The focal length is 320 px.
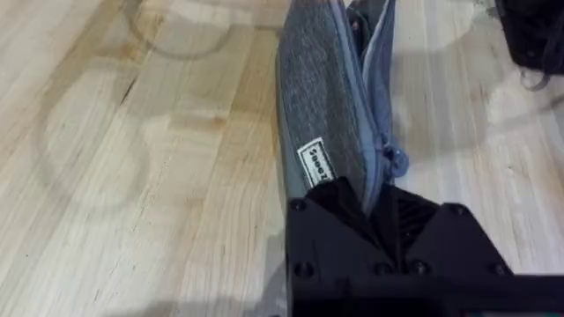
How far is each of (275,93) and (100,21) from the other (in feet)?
0.624

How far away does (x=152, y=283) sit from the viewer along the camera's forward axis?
211 mm

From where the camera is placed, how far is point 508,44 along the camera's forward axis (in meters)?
0.370

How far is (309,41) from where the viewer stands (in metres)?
0.222

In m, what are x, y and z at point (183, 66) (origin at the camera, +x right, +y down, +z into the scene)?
(-0.090, -0.089, 0.302)

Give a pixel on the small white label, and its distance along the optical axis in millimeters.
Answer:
[315,165], 223 millimeters

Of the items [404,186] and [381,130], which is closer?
[381,130]

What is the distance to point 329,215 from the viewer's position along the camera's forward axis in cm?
15.4

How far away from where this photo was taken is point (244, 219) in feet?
0.781

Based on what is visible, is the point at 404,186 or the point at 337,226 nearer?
the point at 337,226

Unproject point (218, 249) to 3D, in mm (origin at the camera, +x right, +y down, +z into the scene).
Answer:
(-43, 62, 226)

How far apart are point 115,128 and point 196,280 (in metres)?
0.141

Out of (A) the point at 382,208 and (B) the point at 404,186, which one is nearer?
(A) the point at 382,208

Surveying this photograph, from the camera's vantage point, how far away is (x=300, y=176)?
23.1cm

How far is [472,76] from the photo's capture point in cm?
34.1

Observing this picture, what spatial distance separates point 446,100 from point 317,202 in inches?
8.94

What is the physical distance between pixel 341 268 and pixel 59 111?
0.857 ft

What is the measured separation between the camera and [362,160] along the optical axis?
178 millimetres
